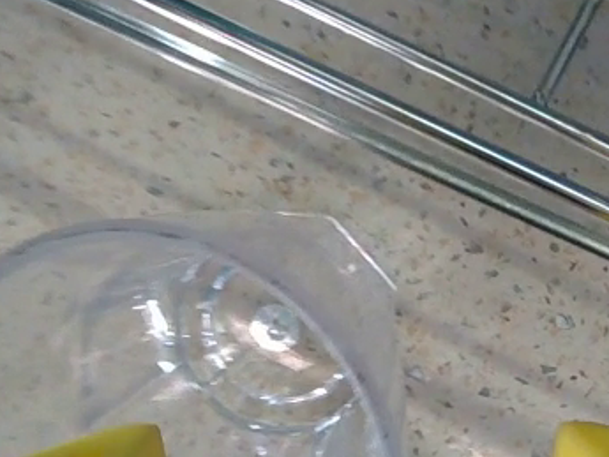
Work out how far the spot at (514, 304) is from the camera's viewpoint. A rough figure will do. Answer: 18 centimetres
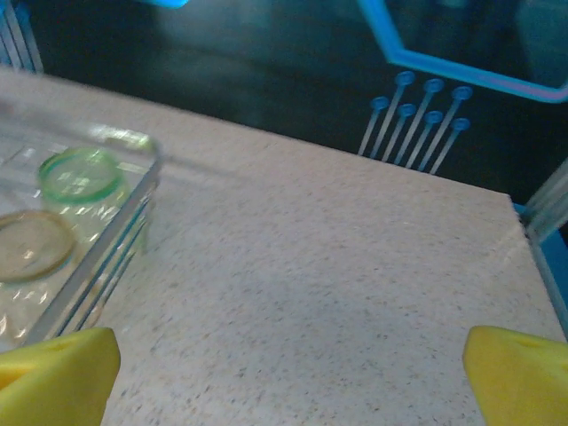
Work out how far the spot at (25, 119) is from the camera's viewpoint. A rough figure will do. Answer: 45 centimetres
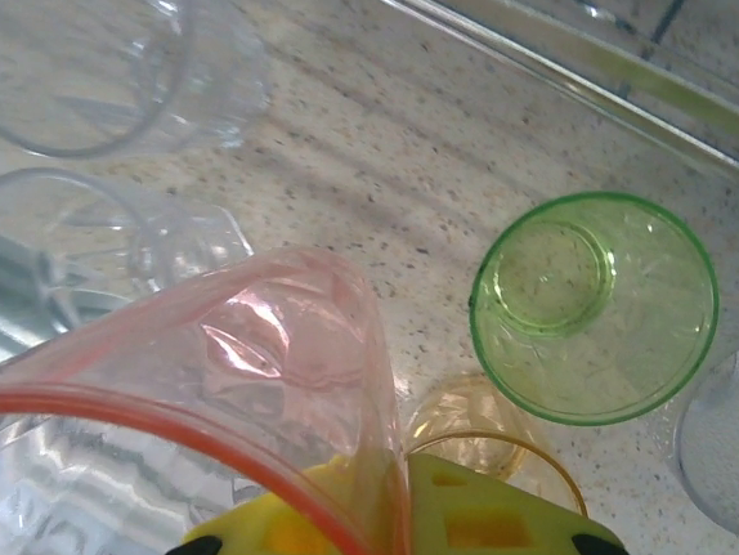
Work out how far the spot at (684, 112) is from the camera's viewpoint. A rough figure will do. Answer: 21 centimetres
